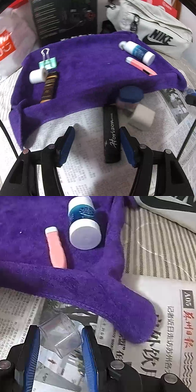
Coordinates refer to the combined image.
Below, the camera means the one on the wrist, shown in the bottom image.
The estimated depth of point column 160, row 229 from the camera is 0.242 metres.
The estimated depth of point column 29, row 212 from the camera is 0.261 metres.
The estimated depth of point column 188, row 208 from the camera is 0.205 metres.
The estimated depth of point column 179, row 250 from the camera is 0.219 metres.
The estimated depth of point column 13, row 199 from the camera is 0.284 metres.
